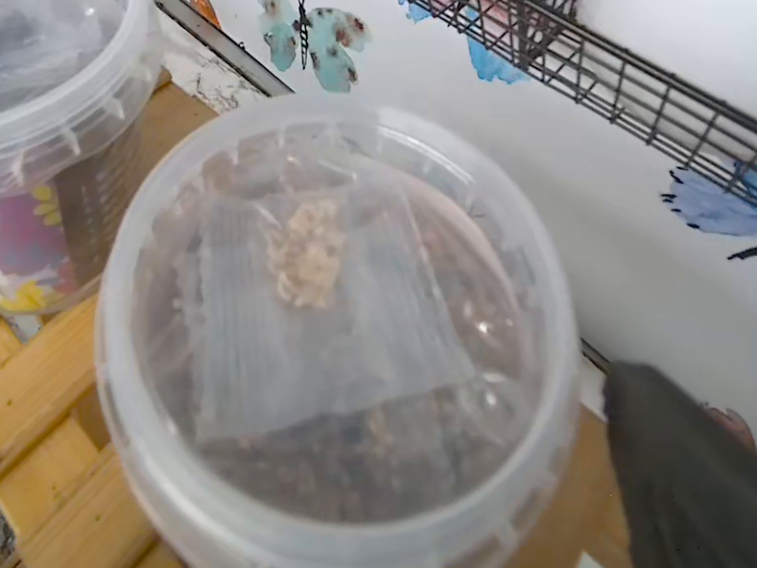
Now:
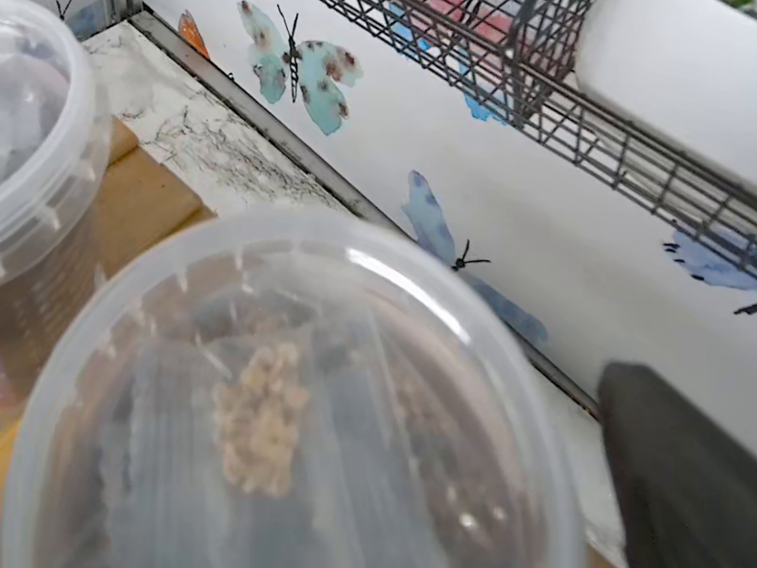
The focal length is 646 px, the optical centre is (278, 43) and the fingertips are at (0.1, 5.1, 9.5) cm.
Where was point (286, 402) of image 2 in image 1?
[328, 242]
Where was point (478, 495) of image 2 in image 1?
[491, 311]
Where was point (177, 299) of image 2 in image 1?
[230, 167]
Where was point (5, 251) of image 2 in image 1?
[79, 133]
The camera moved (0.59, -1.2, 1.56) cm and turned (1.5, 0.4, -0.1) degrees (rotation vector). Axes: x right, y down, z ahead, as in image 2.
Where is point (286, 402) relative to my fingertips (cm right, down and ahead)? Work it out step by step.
Match in image 1: (328, 242)
Lens distortion: small
With the camera's turn undone = (328, 242) rotated by (-1.5, -0.4, 0.1) degrees = (324, 261)
Shift in y = 261 - 402 = -141 px
Pixels from centre = 261 - 43 = 218 px
Depth = (focal length * move down - pixels from centre * move ahead) / shift = (646 * (-1.2) - 218 * 1.56) / (-141) = (-775.2 - 340.08) / (-141) = -1115.28 / (-141) = 7.9 cm
Right of the camera ≈ 0.1 cm
Down from the camera ≈ 4.1 cm
Offset = (right, down, depth) - fingertips = (0.1, 4.1, 7.9) - (0.1, 5.1, 9.5) = (0.0, -1.0, -1.6) cm
Between the fingers? maybe
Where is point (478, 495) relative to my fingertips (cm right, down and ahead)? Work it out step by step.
Match in image 1: (491, 311)
Lens distortion: small
With the camera's turn undone = (491, 311) rotated by (-1.5, -0.4, 0.1) degrees = (488, 331)
Shift in y = 331 - 495 = -164 px
Pixels from centre = 331 - 43 = 288 px
Depth = (focal length * move down - pixels from centre * move ahead) / shift = (646 * (-1.2) - 288 * 1.56) / (-164) = (-775.2 - 449.28) / (-164) = -1224.48 / (-164) = 7.5 cm
Right of the camera ≈ 2.3 cm
Down from the camera ≈ 4.9 cm
Offset = (right, down, depth) - fingertips = (2.3, 4.9, 7.5) - (0.1, 5.1, 9.5) = (2.2, -0.2, -2.0) cm
Between the fingers? maybe
